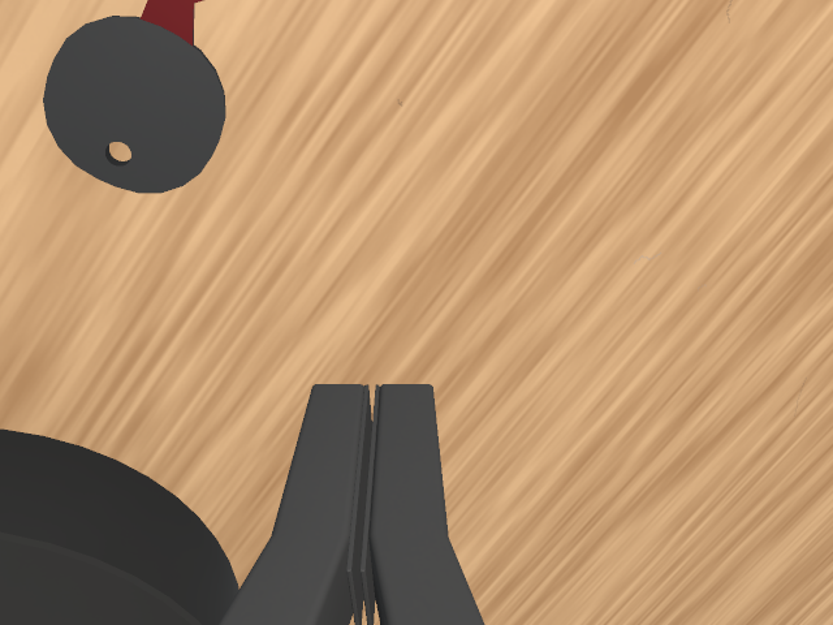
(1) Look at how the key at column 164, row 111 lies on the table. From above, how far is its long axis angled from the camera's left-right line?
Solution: 60 deg
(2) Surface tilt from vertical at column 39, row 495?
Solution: 3 deg
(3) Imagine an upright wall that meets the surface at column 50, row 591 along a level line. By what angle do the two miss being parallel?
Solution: 90 deg
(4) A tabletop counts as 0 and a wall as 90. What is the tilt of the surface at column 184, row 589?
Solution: 87 deg
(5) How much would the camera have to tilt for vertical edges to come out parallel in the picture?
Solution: 63 deg
